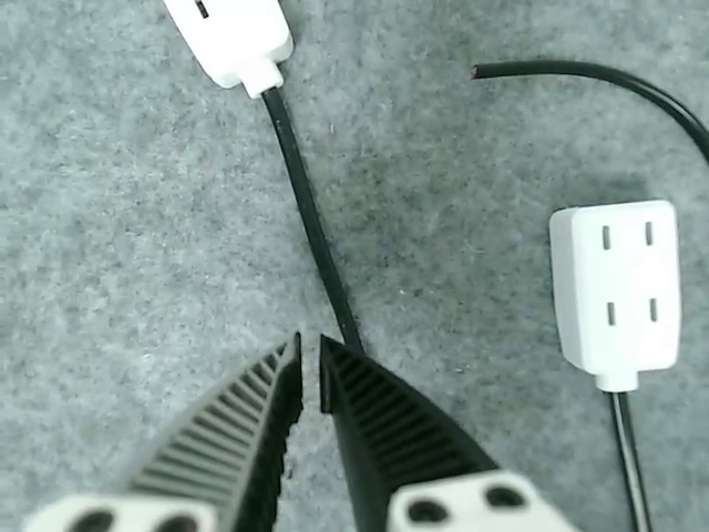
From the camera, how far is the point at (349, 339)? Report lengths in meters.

About 0.156 m.

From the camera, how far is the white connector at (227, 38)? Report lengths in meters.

About 0.137 m.

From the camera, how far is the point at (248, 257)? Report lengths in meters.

About 0.153 m.

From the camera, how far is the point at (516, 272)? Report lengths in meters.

About 0.158 m.

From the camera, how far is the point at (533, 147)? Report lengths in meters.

About 0.155 m.

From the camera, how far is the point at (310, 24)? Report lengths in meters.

About 0.149 m.

